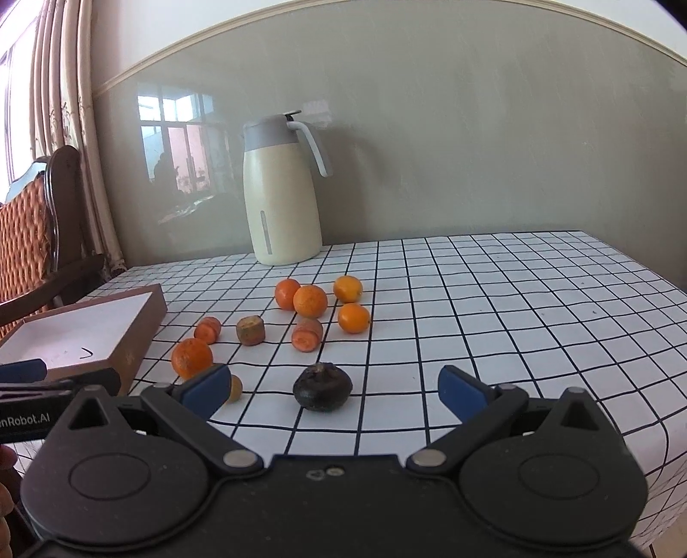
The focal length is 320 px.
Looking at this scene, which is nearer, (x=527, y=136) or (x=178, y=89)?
(x=527, y=136)

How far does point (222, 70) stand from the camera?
57.3 centimetres

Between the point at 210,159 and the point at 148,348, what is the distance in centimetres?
49.0

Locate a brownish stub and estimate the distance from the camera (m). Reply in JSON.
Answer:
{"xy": [250, 329], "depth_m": 0.332}

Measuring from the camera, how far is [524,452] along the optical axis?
5.2 cm

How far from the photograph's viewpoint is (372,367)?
280mm

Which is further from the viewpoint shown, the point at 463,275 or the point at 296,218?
the point at 296,218

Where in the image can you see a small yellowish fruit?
[235, 389]

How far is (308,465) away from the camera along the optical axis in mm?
55

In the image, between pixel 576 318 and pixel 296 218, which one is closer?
pixel 576 318

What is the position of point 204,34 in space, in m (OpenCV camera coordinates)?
(-0.318, -0.615, 0.538)

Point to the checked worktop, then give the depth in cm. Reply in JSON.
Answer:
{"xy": [494, 301], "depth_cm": 35.3}

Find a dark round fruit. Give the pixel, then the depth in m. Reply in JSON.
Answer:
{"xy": [323, 387], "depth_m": 0.230}

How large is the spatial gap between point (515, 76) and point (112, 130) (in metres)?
1.021

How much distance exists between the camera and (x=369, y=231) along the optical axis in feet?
2.196

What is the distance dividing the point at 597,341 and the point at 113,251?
1.052m

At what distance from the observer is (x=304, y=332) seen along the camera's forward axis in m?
0.307

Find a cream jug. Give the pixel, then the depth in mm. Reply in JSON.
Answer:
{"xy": [281, 193], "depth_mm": 534}

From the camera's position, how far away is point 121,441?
0.052 m

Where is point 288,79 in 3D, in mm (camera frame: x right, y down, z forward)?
(-101, -448, 569)

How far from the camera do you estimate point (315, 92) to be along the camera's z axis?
0.574 metres

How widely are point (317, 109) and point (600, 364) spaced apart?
644 mm
